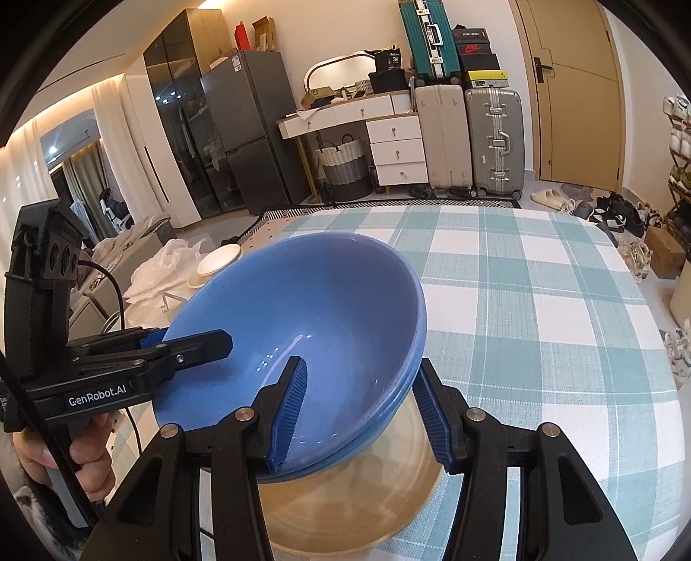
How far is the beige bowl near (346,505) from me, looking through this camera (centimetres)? The beige bowl near (346,505) sits about 16.6cm away.
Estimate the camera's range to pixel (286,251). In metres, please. 0.229m or so.
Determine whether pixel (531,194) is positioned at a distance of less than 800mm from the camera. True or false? False.
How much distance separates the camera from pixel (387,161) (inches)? It's roughly 69.8in from the lens.
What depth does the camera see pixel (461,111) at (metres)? Roughly 1.317m from the viewpoint.
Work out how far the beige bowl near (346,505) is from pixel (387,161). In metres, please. Straight line: 2.012m.
